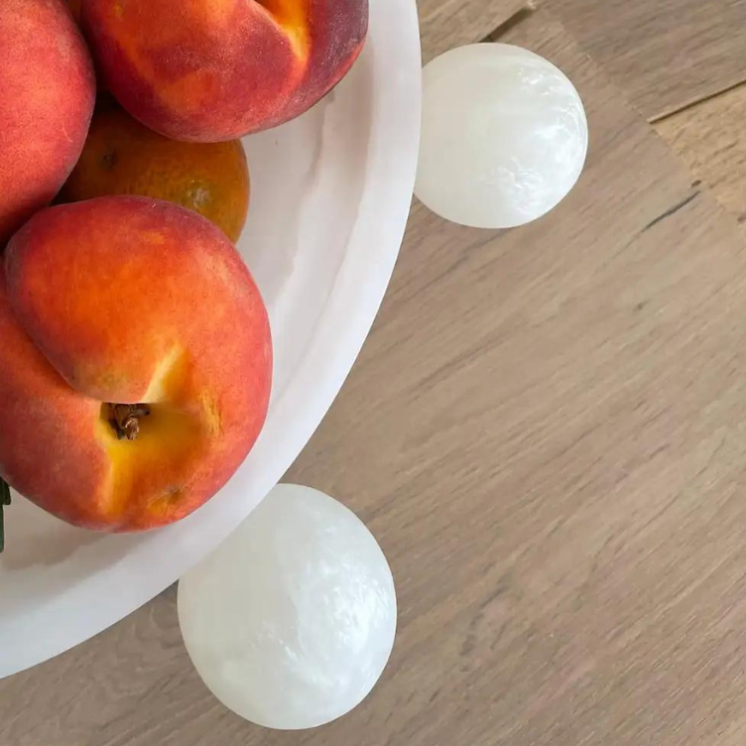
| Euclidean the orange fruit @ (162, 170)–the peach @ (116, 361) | 6.6 centimeters |
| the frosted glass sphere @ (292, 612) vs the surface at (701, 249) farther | the surface at (701, 249) |
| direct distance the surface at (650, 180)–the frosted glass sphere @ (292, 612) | 16.4 centimeters |
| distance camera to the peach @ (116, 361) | 32.7 centimeters |
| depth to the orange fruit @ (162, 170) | 37.8 centimeters |
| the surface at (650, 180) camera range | 45.7 centimeters |
